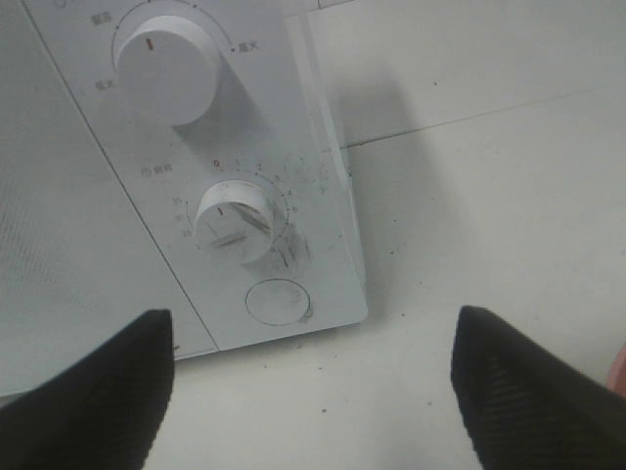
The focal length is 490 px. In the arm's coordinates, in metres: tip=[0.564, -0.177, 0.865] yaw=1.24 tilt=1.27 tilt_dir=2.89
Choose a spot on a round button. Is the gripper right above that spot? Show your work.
Round button: at (279, 302)
Where the gripper would land: below the picture
Offset right in the picture ≈ -0.042 m
Offset up in the picture ≈ 0.108 m
Picture right, in the arm's axes = (cos(yaw), sin(yaw)) = (cos(1.24), sin(1.24)) = (0.325, 0.946)
Picture up, in the arm's axes = (-sin(yaw), cos(yaw)) = (-0.946, 0.325)
Move = offset right × picture right + offset up × picture up = -0.042 × (0.325, 0.946) + 0.108 × (-0.946, 0.325) = (-0.116, -0.005) m
Goal = tip + move = (0.564, -0.177) + (-0.116, -0.005) = (0.448, -0.182) m
Distance to move = √((-0.116)² + (-0.005)²) = 0.116 m
Lined up (within 0.02 m)? 0.116 ≥ 0.02, so no
